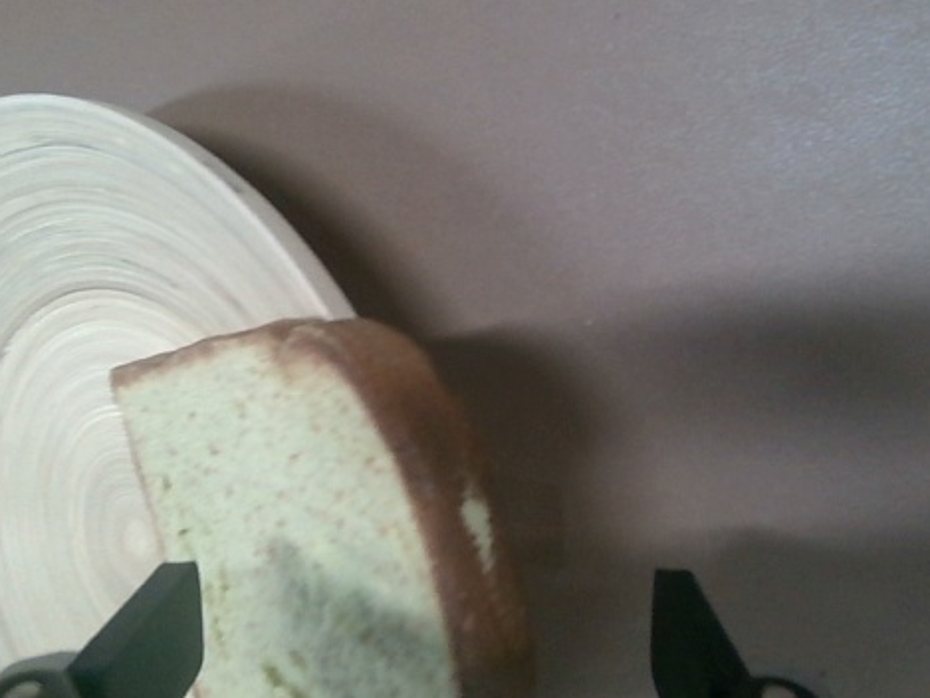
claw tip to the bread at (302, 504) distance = 0.034m.
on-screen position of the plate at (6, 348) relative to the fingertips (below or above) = Above.
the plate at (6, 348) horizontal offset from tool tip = Left by 0.164m.
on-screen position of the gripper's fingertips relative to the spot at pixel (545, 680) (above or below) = Above.
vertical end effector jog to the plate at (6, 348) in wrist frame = Up by 0.032m.
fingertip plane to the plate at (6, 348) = 0.122m.
